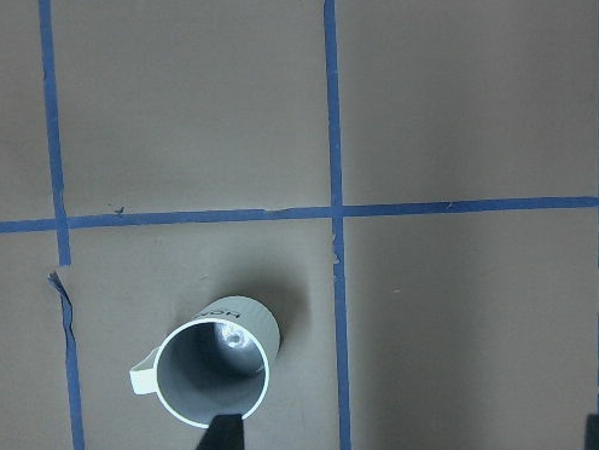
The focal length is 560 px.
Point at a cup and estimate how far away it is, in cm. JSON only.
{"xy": [209, 370], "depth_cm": 49.4}
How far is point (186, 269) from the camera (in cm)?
49.4
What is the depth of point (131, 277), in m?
0.49
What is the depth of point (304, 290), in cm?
50.0
